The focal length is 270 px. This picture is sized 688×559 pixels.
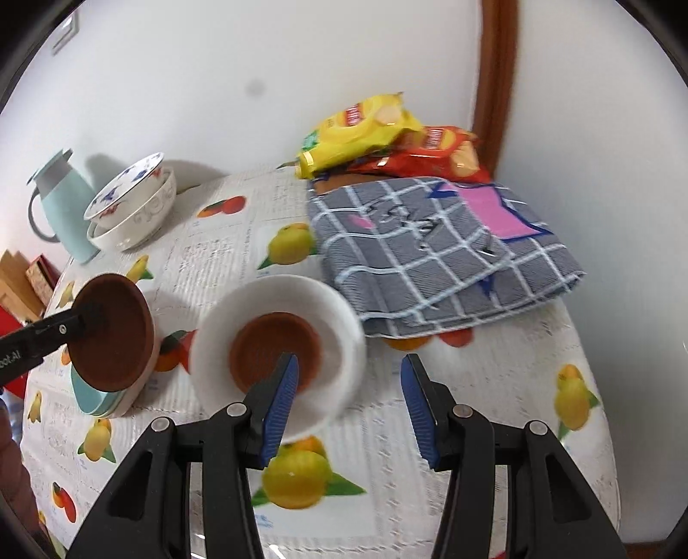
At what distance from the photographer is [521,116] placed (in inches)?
12.71

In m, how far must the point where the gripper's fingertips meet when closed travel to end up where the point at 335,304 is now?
0.063

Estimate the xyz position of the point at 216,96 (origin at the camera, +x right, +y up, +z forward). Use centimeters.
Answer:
(-23.1, 33.9, 31.9)

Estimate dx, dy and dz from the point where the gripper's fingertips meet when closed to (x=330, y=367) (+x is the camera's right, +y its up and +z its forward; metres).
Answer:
(-0.014, -0.014, 0.045)

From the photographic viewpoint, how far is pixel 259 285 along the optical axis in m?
0.195

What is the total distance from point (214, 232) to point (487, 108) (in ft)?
1.753

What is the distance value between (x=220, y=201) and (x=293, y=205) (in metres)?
0.139

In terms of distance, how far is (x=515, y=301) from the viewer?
21.1 centimetres

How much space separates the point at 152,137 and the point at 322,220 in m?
0.425

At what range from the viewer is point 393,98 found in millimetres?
291

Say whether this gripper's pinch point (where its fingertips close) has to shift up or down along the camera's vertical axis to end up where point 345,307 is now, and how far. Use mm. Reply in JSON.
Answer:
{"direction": "up", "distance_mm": 27}

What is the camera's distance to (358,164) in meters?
0.354

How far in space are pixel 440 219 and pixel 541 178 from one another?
272mm

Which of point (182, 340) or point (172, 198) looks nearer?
point (182, 340)

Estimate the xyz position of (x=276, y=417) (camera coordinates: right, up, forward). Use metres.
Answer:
(-0.025, -0.043, 0.082)

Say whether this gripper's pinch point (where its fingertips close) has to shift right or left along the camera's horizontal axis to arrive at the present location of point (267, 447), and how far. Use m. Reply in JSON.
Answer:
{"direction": "left", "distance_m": 0.026}

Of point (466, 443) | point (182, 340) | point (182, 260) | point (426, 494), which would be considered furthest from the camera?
point (182, 260)

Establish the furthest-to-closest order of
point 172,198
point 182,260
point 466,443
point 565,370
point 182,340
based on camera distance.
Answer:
point 172,198 → point 182,260 → point 182,340 → point 565,370 → point 466,443

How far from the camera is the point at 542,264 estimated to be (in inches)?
8.39

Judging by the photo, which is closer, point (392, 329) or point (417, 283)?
point (392, 329)

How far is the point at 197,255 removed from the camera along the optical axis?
30.2cm

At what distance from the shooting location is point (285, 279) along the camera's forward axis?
0.640 ft

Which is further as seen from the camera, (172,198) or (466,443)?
(172,198)

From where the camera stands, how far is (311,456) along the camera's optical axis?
6.74 inches

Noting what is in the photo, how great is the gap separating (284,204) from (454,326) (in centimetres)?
27.5

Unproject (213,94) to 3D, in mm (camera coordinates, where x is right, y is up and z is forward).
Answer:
(-236, 342, 314)

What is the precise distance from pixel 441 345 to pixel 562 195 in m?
0.336
